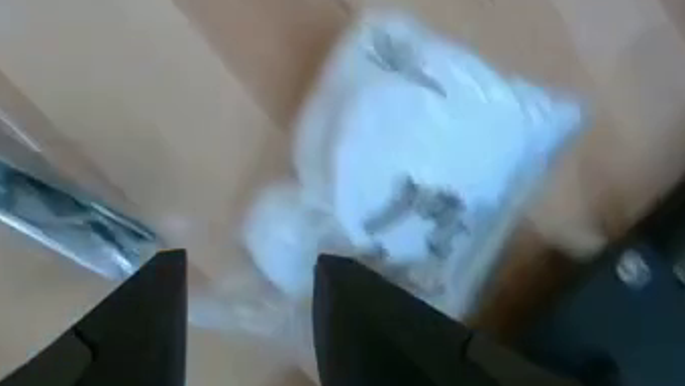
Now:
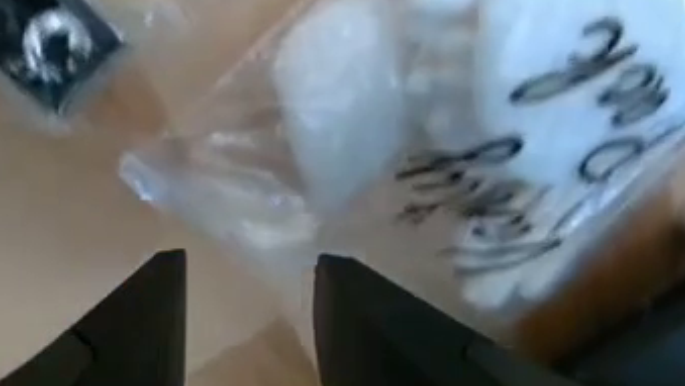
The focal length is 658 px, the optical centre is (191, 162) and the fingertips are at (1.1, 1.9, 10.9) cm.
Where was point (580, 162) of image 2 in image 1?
[429, 247]
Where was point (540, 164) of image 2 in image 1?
[404, 255]
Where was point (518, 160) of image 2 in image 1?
[389, 257]
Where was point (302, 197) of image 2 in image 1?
[281, 298]
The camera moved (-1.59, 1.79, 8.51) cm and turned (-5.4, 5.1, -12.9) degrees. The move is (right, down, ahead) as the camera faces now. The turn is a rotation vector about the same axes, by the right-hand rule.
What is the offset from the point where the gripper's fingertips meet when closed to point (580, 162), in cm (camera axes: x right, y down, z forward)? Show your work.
Match in image 1: (429, 247)
Lens distortion: small
Corrected for the turn = (429, 247) rotated by (5.4, -5.1, 12.9) degrees = (346, 226)
Disparity in x = 346 − 580 = -234 px
Pixels from centre = 346 − 191 = 155 px
Depth = (focal length × move right − pixels from centre × move ahead) ÷ disparity = (658 × (-1.59) − 155 × 8.51) ÷ (-234) = (-1046.22 − 1319.05) ÷ (-234) = -2365.27 ÷ (-234) = 10.1 cm
Right of the camera = (x − centre x) × depth ÷ focal length = (580 − 191) × 10.1 ÷ 658 = 6.0 cm
Down from the camera = (y − centre y) × depth ÷ focal length = (162 − 162) × 10.1 ÷ 658 = 0.0 cm
Offset = (right, down, depth) − fingertips = (6.0, 0.0, 10.1) − (1.1, 1.9, 10.9) = (4.9, -1.9, -0.8) cm
Is that point where the fingertips would close? no
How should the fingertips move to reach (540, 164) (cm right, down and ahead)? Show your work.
Match in image 1: (404, 255)
Lens distortion: small
Corrected for the turn = (404, 255) rotated by (5.4, -5.1, 12.9) degrees = (321, 229)
Disparity in x = 321 − 540 = -219 px
Pixels from centre = 321 − 191 = 130 px
Depth = (focal length × move right − pixels from centre × move ahead) ÷ disparity = (658 × (-1.59) − 130 × 8.51) ÷ (-219) = (-1046.22 − 1106.3) ÷ (-219) = -2152.52 ÷ (-219) = 9.8 cm
Right of the camera = (x − centre x) × depth ÷ focal length = (540 − 191) × 9.8 ÷ 658 = 5.2 cm
Down from the camera = (y − centre y) × depth ÷ focal length = (164 − 162) × 9.8 ÷ 658 = 0.0 cm
Offset = (right, down, depth) − fingertips = (5.2, 0.0, 9.8) − (1.1, 1.9, 10.9) = (4.1, -1.9, -1.1) cm
Is that point where the fingertips would close? no
